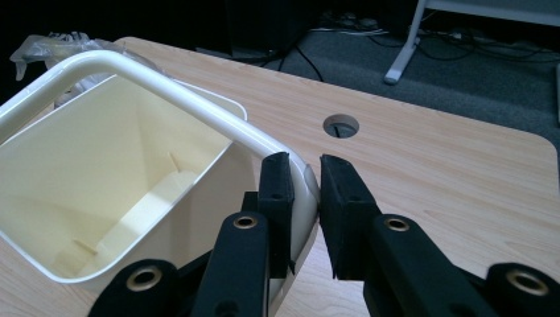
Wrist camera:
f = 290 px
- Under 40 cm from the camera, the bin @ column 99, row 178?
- yes
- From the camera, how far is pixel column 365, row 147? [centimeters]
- roughly 37.3 cm
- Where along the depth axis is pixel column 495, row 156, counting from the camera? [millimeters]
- roughly 348 mm
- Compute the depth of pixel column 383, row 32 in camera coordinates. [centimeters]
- roughly 182.8 cm
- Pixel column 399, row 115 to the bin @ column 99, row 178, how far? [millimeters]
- roughly 379 mm
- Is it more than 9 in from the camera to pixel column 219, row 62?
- yes
